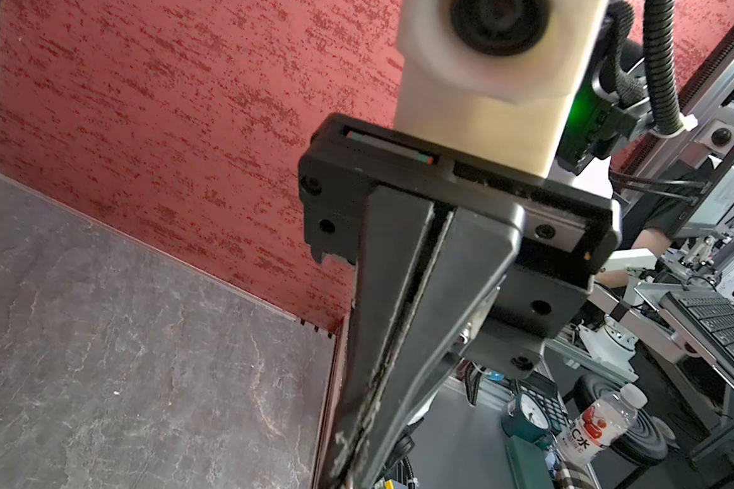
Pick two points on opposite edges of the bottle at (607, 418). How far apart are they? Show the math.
Actual size ≈ 18.4 cm
Edge pixels: (563, 460), (638, 389)
Size in pixels = √((638 - 563)² + (460 - 389)²) = 103 px
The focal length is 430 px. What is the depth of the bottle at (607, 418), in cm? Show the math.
Distance = focal length × actual size / size in pixels = 430 × 18.4 / 103 = 76.8 cm
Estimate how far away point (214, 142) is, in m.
0.74
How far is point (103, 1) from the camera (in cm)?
64.8
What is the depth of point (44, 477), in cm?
43.4
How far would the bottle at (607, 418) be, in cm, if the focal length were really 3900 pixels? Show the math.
Distance = focal length × actual size / size in pixels = 3900 × 18.4 / 103 = 696.7 cm
